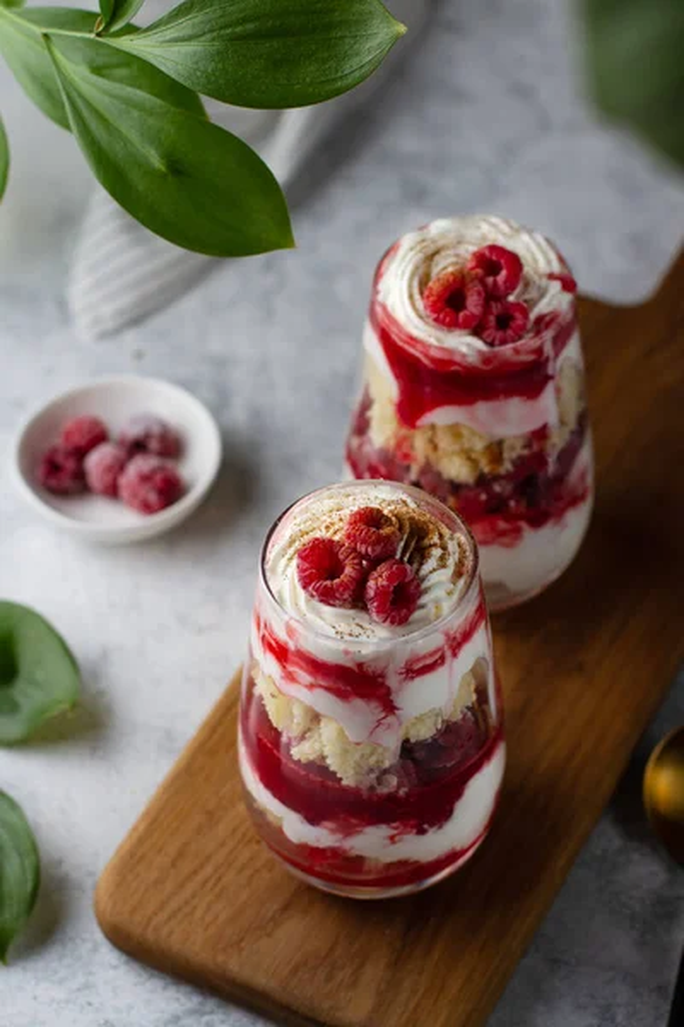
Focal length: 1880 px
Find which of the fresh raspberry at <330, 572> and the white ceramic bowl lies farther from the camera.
the white ceramic bowl
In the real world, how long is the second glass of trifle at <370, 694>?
around 11.2 centimeters
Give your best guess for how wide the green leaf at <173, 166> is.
around 3.3 centimeters
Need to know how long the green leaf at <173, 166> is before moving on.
around 8.5 centimeters
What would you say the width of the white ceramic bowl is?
around 8.0 centimeters
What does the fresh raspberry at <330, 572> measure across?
around 1.9 centimeters
